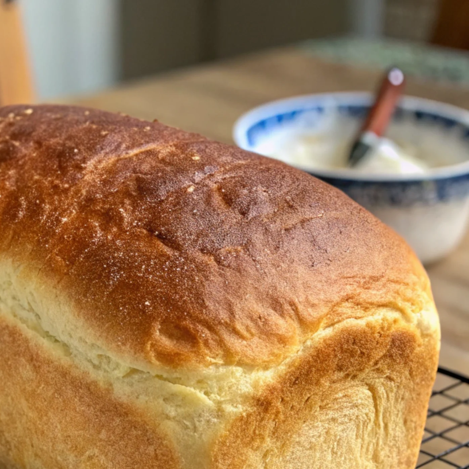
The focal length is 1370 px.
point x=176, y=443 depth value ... 18.8 inches
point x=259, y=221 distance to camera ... 19.7 inches
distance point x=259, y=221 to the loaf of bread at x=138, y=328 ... 2.5 inches
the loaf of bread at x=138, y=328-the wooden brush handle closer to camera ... The loaf of bread
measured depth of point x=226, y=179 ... 20.6 inches
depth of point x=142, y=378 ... 19.0 inches
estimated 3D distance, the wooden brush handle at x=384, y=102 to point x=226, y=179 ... 11.4 inches
